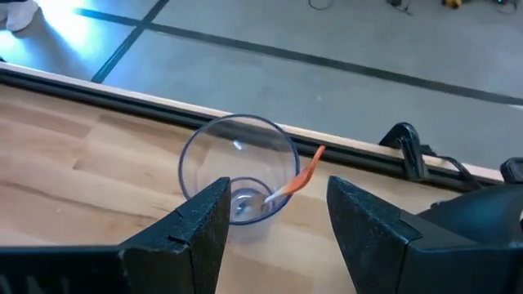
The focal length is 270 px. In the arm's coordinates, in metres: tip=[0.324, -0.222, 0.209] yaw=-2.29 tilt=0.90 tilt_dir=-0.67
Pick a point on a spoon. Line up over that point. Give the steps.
Spoon: pixel (298, 182)
Spot straight below the gripper: (280, 263)
Offset right in the image ≈ 0.012 m
Offset up in the image ≈ 0.033 m
Image right, in the arm's axes = (cos(yaw), sin(yaw)) = (cos(-2.29), sin(-2.29)) = (-0.659, -0.752)
Image up, in the arm's axes = (-sin(yaw), cos(yaw)) = (0.752, -0.659)
Move = offset right × image right + offset up × image up = 0.012 × (-0.659, -0.752) + 0.033 × (0.752, -0.659) = (0.017, -0.031) m
Target = tip + move = (0.324, -0.222) + (0.017, -0.031) = (0.341, -0.253) m
Distance to move = √(0.017² + (-0.031)²) = 0.035 m
Already lined up (within 0.02 m)? 0.035 ≥ 0.02, so no
